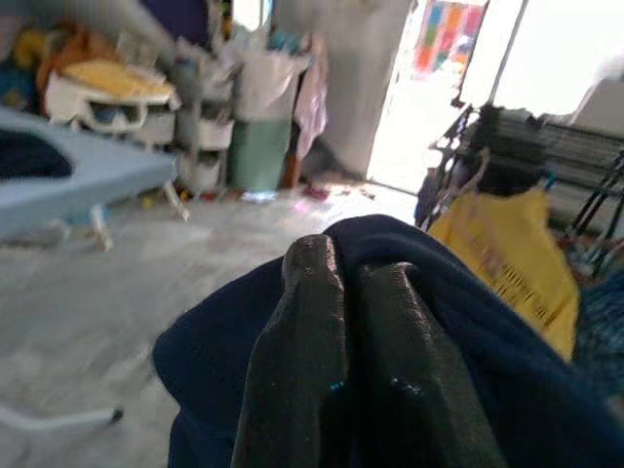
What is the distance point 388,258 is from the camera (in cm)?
8.9

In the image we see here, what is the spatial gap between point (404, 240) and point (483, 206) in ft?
3.044

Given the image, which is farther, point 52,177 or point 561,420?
point 52,177

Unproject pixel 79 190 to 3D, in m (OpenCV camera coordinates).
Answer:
(-0.364, -0.065, 0.604)

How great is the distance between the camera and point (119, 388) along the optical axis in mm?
1093

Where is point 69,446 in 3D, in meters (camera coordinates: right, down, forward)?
(-0.579, 0.501, 0.924)

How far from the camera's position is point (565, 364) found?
82 millimetres

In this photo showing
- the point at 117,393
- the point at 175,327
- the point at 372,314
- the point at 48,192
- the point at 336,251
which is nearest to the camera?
the point at 372,314

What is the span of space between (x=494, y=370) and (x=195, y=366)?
0.074 metres

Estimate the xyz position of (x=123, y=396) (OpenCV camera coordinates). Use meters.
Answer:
(-0.526, 0.447, 1.073)

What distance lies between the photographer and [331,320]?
0.065m

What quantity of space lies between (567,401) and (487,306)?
0.023m

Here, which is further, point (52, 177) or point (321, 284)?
point (52, 177)

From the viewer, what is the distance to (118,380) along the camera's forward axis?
111.6 cm

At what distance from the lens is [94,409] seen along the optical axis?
1021 millimetres

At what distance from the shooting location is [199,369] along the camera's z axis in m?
0.104

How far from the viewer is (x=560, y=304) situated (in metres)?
0.738

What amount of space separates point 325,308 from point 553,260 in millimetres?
825

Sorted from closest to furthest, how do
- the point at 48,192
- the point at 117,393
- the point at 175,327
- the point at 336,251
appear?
1. the point at 336,251
2. the point at 175,327
3. the point at 48,192
4. the point at 117,393

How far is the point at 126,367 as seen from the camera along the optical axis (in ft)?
3.822

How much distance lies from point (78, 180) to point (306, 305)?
672mm

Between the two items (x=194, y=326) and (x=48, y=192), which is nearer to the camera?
(x=194, y=326)

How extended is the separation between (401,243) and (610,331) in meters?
0.853
